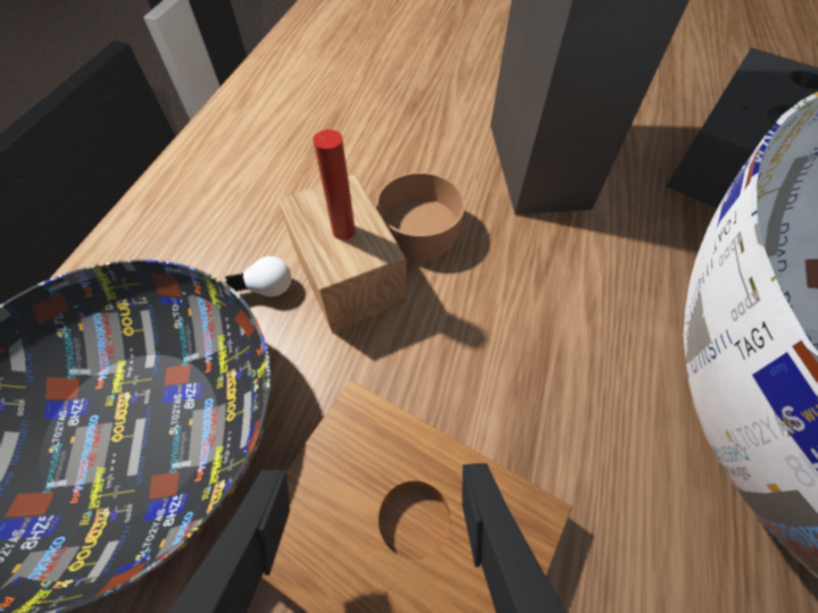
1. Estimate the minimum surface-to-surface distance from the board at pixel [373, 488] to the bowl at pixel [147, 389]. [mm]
16 millimeters.
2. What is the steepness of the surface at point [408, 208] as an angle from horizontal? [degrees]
0°.
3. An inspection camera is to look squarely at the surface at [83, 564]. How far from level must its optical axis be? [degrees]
51°.
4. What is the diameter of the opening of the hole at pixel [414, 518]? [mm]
33 millimeters.
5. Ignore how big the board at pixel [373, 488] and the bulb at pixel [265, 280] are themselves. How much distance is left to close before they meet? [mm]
78 millimeters.
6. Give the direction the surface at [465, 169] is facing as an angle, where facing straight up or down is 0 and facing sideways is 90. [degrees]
0°.
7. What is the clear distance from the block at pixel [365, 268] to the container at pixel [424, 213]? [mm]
5 millimeters.
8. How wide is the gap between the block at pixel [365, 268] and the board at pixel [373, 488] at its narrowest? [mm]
42 millimeters.
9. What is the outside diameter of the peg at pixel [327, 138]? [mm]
14 millimeters.
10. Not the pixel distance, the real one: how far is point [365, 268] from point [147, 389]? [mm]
141 millimeters.
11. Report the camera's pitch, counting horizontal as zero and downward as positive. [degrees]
57°.
